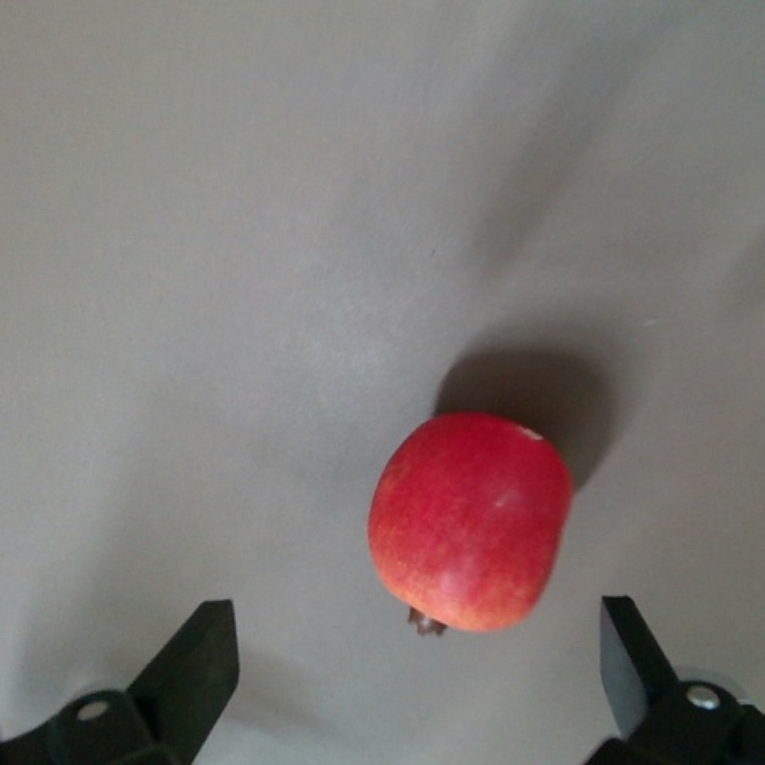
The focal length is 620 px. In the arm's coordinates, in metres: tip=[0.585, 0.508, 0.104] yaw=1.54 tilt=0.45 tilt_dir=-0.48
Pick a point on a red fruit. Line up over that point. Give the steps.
Red fruit: at (472, 501)
Spot straight below the gripper: (451, 506)
Gap right in the image ≈ 0.006 m
Gap up in the image ≈ 0.001 m
Image right, in the arm's axes = (cos(yaw), sin(yaw)) = (cos(1.54), sin(1.54)) = (0.031, 1.000)
Image up, in the arm's axes = (-sin(yaw), cos(yaw)) = (-1.000, 0.031)
Move = gap right · image right + gap up · image up = 0.006 · (0.031, 1.000) + 0.001 · (-1.000, 0.031) = (-0.001, 0.006) m
Goal = tip + move = (0.585, 0.508) + (-0.001, 0.006) = (0.584, 0.514) m
Length of the move = √((-0.001)² + 0.006²) = 0.006 m
Lined up before moving (within 0.02 m)? 0.006 < 0.02, so yes
